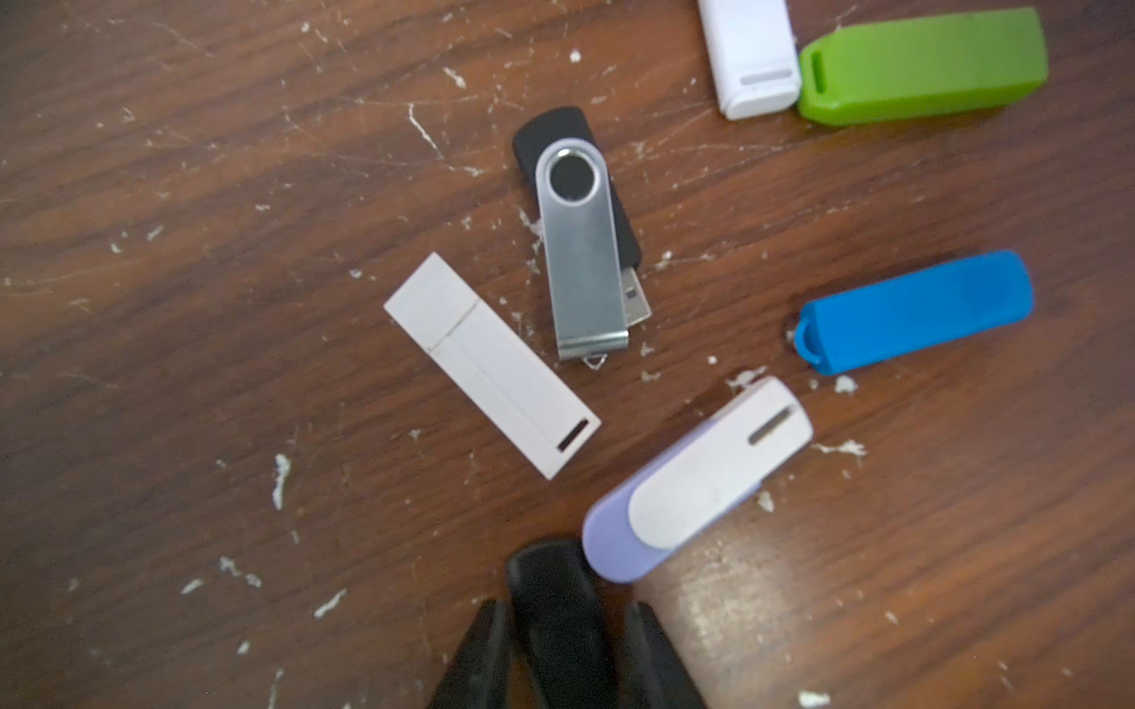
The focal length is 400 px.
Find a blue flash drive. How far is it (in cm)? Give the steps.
Position in the image: (967, 296)
Endpoints: (901, 276), (922, 348)
Size in the image = √((922 − 901)² + (348 − 276)²) = 75 px
Actual size ≈ 1.7 cm
Depth = focal length × actual size / size in the image = 400 × 1.7 / 75 = 9.1 cm
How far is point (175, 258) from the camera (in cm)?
10.1
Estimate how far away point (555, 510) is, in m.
0.095
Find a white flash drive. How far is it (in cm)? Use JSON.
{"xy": [754, 62], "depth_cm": 9.7}
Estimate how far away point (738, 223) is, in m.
0.101
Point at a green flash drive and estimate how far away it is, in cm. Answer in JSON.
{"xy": [947, 62], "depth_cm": 9.5}
